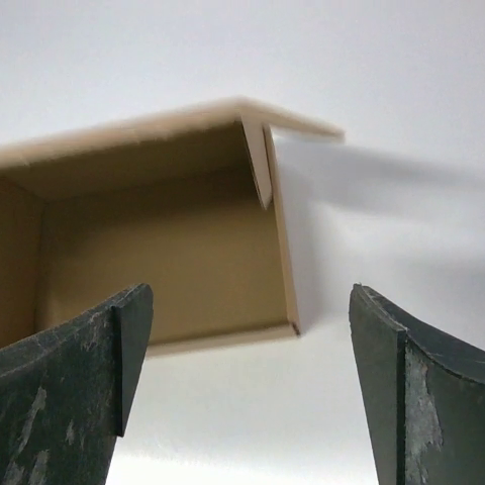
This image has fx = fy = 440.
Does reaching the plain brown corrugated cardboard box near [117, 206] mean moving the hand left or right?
left
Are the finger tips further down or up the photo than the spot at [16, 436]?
up
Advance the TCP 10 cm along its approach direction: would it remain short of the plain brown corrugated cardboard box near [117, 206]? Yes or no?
yes
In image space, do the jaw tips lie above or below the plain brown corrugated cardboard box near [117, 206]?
below
